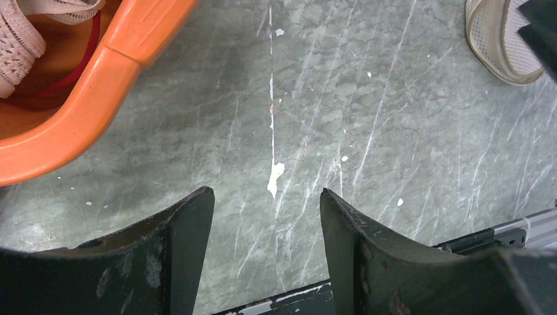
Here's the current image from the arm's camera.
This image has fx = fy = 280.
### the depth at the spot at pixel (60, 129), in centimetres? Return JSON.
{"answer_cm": 10.7}

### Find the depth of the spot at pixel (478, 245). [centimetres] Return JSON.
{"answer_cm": 42.6}

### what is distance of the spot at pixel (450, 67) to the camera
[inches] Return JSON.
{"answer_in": 14.3}

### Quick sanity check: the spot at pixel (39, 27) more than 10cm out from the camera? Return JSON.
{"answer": true}

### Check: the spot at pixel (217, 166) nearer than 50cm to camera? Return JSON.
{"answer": true}

